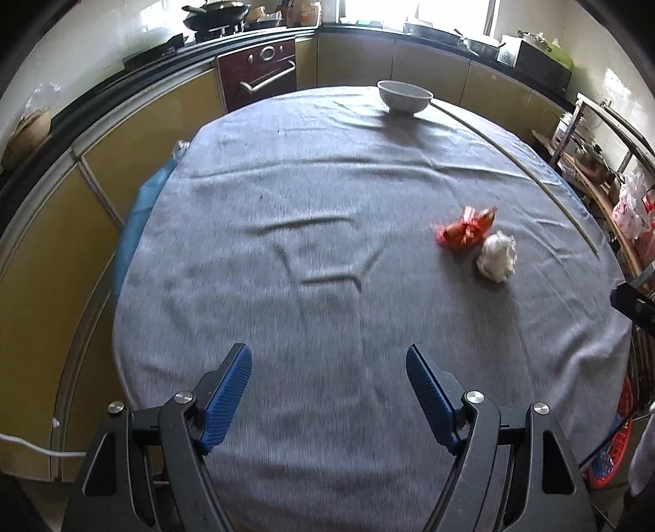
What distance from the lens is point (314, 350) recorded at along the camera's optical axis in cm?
18.4

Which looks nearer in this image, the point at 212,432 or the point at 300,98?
the point at 212,432

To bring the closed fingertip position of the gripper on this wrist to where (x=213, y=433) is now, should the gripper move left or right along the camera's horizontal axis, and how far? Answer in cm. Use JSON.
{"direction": "left", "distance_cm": 3.8}

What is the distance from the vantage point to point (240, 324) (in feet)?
0.632

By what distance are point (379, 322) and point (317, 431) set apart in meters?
0.097

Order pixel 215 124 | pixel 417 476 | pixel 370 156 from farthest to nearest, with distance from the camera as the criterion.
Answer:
1. pixel 215 124
2. pixel 370 156
3. pixel 417 476

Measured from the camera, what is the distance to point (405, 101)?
1.217 feet

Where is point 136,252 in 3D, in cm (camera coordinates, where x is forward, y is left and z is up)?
(22.2, 21.4, 3.3)

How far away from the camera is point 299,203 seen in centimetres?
26.3

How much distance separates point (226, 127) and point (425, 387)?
491 mm

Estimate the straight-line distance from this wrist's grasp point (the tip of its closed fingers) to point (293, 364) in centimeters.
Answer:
6.0

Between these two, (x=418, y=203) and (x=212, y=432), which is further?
(x=418, y=203)

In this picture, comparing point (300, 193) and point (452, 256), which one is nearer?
point (452, 256)

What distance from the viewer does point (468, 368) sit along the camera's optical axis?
0.174 m

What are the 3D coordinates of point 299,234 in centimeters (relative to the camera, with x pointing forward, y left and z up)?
(24.0, 2.6, 4.6)

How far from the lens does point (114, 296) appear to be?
0.197 meters

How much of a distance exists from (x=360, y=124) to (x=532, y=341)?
1.348ft

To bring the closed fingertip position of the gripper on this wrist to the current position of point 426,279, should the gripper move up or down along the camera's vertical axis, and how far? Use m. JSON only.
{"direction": "up", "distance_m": 0.036}

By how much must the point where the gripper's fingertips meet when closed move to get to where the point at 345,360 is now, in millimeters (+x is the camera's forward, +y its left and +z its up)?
(50, -14, -24)

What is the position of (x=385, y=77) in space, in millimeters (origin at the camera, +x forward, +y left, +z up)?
(1031, -328, 1136)

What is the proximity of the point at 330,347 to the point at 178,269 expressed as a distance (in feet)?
0.540

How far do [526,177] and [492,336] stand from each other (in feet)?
1.209

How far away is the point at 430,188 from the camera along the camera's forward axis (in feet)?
0.936

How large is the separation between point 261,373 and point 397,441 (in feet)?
0.366

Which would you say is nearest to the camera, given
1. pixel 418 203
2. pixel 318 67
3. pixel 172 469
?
pixel 172 469

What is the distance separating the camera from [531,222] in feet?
0.881

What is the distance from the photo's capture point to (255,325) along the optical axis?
0.192 meters
